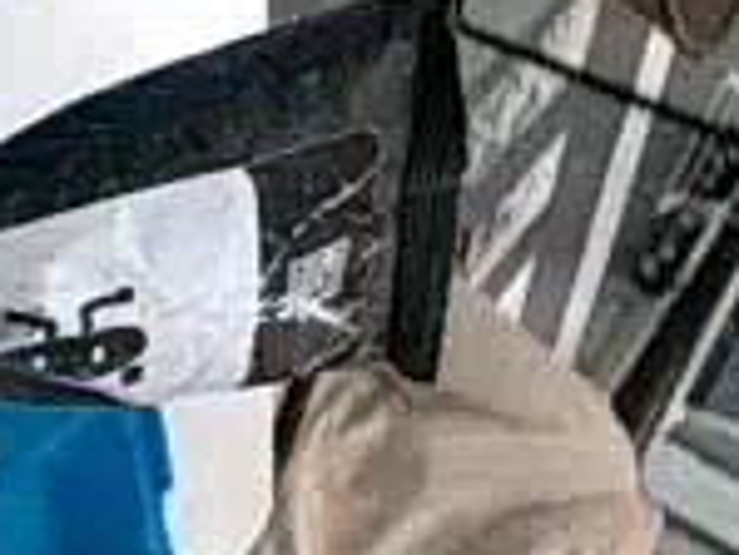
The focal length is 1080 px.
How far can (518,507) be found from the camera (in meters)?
1.116

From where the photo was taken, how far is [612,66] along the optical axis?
4508mm

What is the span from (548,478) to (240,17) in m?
0.721

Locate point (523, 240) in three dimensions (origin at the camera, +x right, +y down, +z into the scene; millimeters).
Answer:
(642, -156, 4592)

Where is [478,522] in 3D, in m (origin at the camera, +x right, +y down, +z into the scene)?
(0.112, 0.257, 1.128)

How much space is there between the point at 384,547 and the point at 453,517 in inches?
3.50

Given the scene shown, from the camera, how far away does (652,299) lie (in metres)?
7.082

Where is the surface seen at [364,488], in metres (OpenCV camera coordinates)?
(-0.007, 0.232, 1.179)

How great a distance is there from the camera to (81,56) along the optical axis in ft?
1.431

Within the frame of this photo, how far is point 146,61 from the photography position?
1.560 ft

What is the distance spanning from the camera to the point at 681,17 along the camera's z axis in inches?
75.60

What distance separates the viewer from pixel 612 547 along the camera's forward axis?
3.585 feet

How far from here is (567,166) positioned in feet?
15.315

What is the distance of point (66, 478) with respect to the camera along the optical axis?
1.760 feet
